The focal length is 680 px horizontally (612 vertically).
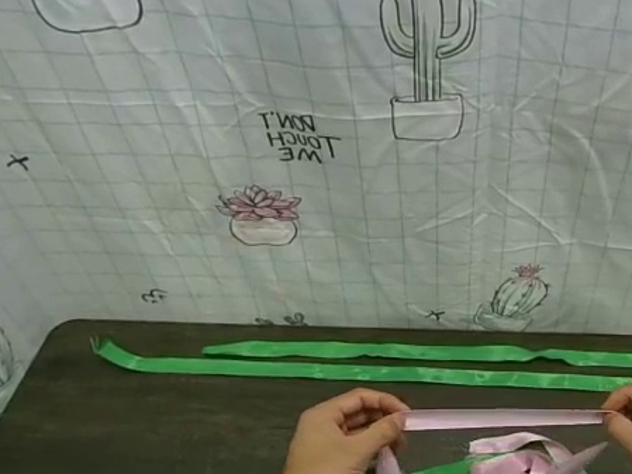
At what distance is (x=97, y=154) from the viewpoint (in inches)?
25.49

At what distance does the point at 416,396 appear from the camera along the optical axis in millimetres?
675

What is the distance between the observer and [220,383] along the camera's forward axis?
74.5cm

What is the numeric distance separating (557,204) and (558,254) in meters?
0.072

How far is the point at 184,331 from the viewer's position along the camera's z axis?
2.700 feet

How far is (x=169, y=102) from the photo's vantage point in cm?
59.4

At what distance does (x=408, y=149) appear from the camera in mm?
579

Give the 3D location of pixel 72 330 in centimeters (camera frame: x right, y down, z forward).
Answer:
(-27.4, 12.0, 84.5)

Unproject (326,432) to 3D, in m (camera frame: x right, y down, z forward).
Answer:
(0.009, 0.165, 0.519)

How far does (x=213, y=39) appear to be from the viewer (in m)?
0.543

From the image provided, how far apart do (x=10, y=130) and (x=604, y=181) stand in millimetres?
517

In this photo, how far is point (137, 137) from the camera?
0.626m

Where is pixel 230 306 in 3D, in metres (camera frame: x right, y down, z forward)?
(-0.092, 0.087, 0.789)

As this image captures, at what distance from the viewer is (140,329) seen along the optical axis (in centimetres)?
84.1
